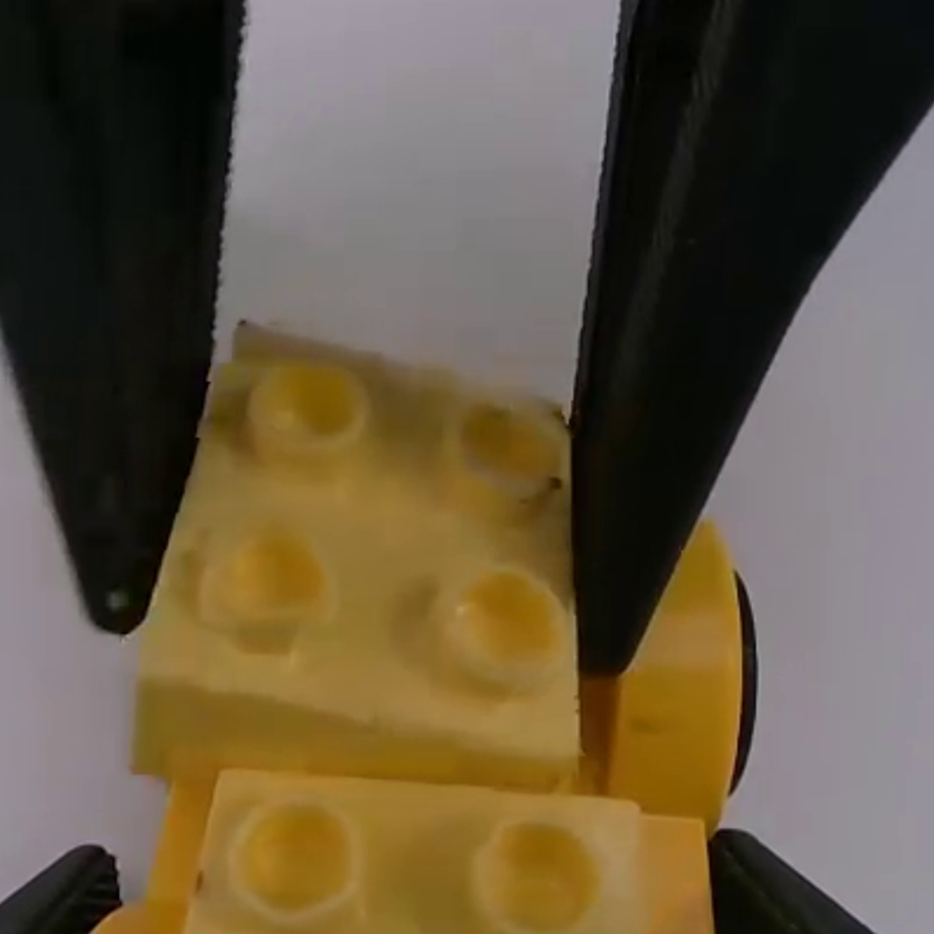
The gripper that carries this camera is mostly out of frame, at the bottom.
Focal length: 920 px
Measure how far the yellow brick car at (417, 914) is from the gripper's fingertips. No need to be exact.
around 3 cm
